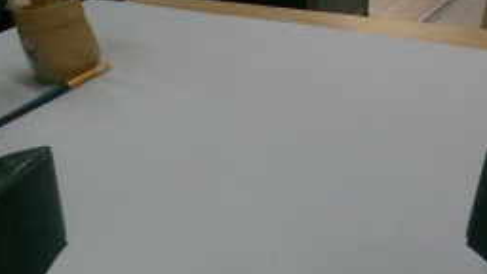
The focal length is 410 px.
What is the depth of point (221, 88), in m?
0.375
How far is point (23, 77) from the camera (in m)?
0.464
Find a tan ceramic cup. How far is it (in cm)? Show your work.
Pixel: (54, 29)
Edge pixels: (22, 48), (87, 21)
Span in pixels = sqrt((87 - 22)^2 + (48 - 21)^2) = 70 px
Real span: about 7.3 cm
Distance from the camera = focal length * real span / span in pixels = 410 * 7.3 / 70 = 42.8 cm
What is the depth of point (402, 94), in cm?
32.3
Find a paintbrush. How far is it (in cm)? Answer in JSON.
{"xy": [105, 65], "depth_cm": 44.3}
